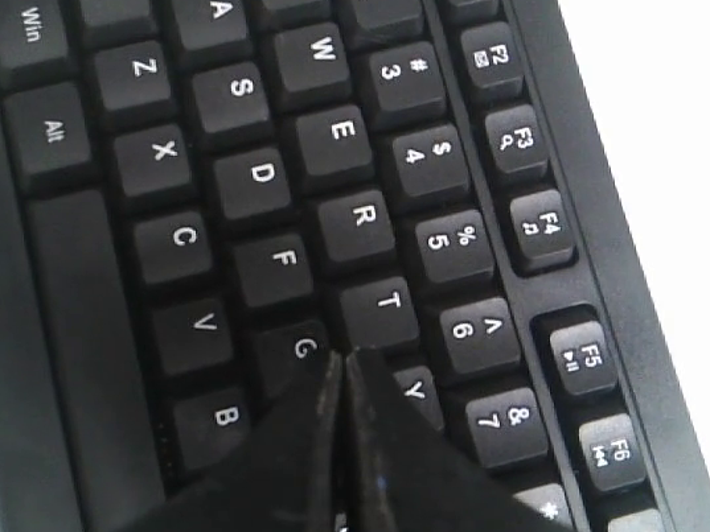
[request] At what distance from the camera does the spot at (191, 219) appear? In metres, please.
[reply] 0.134 m
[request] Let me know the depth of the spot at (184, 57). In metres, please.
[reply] 0.138 m
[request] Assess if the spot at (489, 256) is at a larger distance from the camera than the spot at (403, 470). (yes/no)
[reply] yes
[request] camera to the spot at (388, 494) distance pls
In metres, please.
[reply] 0.069 m
